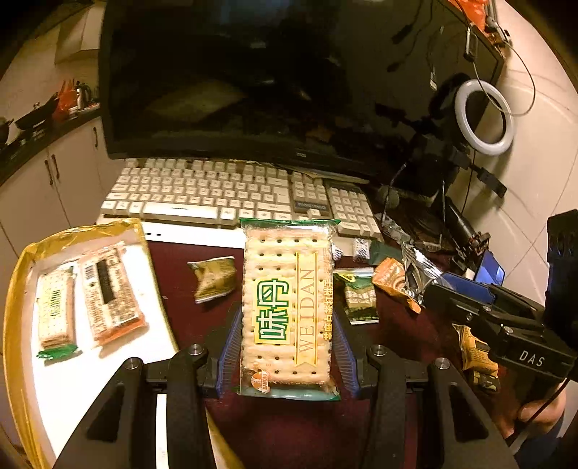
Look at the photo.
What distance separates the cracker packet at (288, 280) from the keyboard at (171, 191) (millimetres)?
256 mm.

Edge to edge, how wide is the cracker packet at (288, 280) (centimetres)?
5 cm.

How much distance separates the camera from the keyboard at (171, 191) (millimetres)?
281 mm.

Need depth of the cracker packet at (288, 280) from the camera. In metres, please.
0.11 m.

